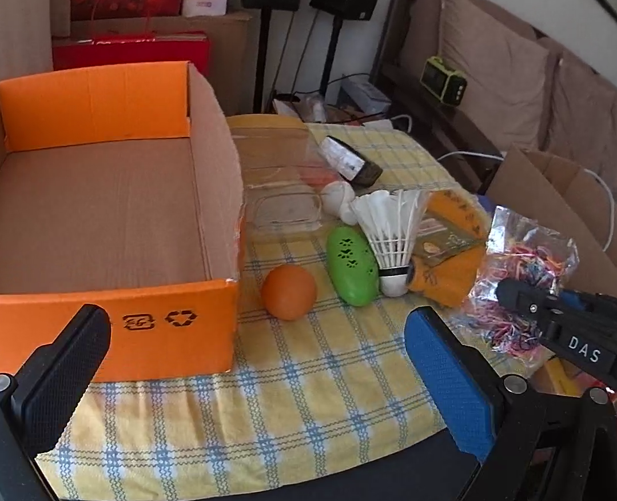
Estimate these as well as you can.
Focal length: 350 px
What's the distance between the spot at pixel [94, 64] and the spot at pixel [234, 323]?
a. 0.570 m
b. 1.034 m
a.

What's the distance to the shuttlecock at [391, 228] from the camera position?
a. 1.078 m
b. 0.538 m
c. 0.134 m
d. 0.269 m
d.

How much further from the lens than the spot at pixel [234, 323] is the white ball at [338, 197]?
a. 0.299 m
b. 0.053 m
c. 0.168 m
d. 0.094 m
c.

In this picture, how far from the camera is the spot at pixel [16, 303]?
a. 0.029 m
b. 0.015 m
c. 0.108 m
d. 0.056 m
c.

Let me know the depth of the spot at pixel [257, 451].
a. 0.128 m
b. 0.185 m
b.

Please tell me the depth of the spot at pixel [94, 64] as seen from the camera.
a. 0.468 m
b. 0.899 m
a.

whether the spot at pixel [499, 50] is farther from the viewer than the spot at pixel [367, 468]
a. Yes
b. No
a.

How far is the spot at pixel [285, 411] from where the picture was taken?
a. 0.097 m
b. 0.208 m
b.

